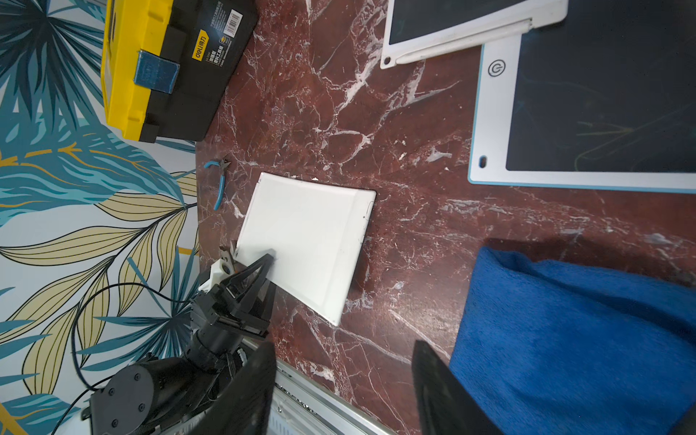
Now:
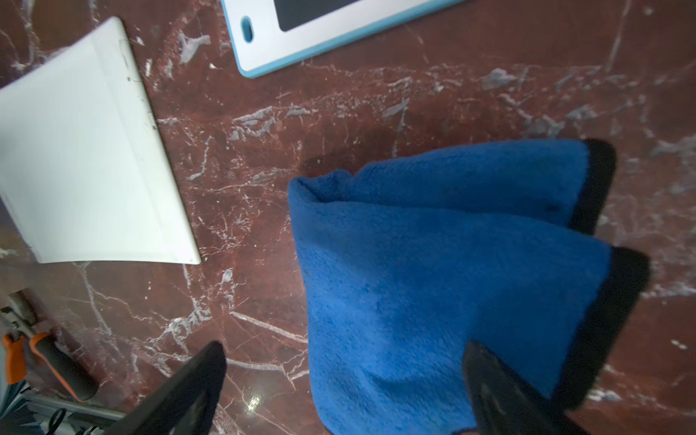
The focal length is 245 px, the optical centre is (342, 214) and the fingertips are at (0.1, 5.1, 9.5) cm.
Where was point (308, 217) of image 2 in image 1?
[497, 274]
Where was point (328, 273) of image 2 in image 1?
[495, 311]
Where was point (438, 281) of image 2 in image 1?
[583, 343]
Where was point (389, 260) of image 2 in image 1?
[553, 317]
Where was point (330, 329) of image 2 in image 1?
[478, 348]
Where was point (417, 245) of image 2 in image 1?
[576, 316]
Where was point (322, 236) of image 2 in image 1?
[501, 287]
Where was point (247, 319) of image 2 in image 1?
[400, 319]
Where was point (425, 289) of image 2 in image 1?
[573, 344]
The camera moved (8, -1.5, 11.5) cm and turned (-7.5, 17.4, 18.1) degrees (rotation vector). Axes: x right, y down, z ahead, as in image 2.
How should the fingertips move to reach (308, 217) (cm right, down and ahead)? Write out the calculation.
Match in image 1: (497, 274)
Lens distortion: small
With the camera's turn undone = (497, 274) rotated by (7.5, -17.4, -18.1) degrees = (411, 203)
Disparity in x = 411 − 308 = 103 px
Pixels from centre = 411 − 342 = 69 px
Depth = (focal length × move right − pixels from centre × move ahead) / disparity = (245 × 8 − 69 × 11.5) / 103 = (1960 − 793.5) / 103 = 1166.5 / 103 = 11.3 cm
Right of the camera = (x − centre x) × depth / focal length = (308 − 342) × 11.3 / 245 = -1.6 cm
Down from the camera = (y − centre y) × depth / focal length = (217 − 214) × 11.3 / 245 = 0.1 cm
From the fingertips = (right, down, depth) − fingertips = (-1.6, 0.1, 11.3) − (0.1, 5.1, 9.5) = (-1.7, -5.0, 1.8) cm
Between the fingers? no
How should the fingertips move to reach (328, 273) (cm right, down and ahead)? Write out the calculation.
Match in image 1: (495, 311)
Lens distortion: small
With the camera's turn undone = (495, 311) rotated by (7.5, -17.4, -18.1) degrees = (417, 233)
Disparity in x = 417 − 328 = 89 px
Pixels from centre = 417 − 342 = 75 px
Depth = (focal length × move right − pixels from centre × move ahead) / disparity = (245 × 8 − 75 × 11.5) / 89 = (1960 − 862.5) / 89 = 1097.5 / 89 = 12.3 cm
Right of the camera ≈ -0.7 cm
Down from the camera ≈ 2.8 cm
From the fingertips = (right, down, depth) − fingertips = (-0.7, 2.8, 12.3) − (0.1, 5.1, 9.5) = (-0.8, -2.3, 2.8) cm
Between the fingers? no
